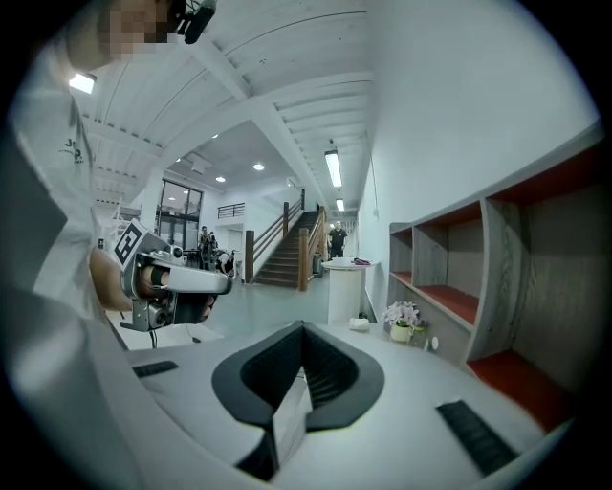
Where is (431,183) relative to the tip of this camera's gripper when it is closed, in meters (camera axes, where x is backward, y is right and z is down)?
(-0.359, 0.539, -0.307)

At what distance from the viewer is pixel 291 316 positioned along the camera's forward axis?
1.84 m

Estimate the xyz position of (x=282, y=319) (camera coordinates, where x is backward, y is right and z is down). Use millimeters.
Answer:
(-1761, -310, 1008)

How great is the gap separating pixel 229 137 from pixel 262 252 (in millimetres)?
4421

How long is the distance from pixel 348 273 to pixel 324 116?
1.92 m

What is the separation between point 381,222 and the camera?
151.6 cm

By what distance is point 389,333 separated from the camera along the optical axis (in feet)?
2.07

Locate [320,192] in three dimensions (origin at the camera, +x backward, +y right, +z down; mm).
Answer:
(-3921, 421, -1431)

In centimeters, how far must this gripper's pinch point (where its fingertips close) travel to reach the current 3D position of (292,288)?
311.8

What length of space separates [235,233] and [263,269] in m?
4.94

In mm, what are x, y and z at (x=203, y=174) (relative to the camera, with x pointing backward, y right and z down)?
(-6303, -5512, -3687)

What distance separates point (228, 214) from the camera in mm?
7746

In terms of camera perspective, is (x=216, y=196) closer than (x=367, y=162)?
No

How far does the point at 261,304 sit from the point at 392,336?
2.04m

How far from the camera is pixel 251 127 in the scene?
382.7cm

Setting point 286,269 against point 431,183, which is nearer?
point 431,183

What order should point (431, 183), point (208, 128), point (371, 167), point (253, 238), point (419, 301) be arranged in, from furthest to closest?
point (253, 238)
point (371, 167)
point (208, 128)
point (419, 301)
point (431, 183)

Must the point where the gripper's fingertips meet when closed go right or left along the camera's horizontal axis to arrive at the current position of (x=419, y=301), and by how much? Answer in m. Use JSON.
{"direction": "right", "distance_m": 0.538}

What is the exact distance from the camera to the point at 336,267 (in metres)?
1.15

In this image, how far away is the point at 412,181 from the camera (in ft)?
2.12

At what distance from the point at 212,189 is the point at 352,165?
342.25 inches

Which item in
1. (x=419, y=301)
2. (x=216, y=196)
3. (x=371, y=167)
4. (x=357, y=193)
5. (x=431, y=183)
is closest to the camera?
(x=431, y=183)

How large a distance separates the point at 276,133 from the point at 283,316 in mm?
2421

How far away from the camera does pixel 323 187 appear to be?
3755mm

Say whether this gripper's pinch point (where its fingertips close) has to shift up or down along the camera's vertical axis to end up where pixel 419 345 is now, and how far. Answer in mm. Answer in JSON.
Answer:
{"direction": "down", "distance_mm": 386}

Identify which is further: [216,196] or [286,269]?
[216,196]

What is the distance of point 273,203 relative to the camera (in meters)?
4.61
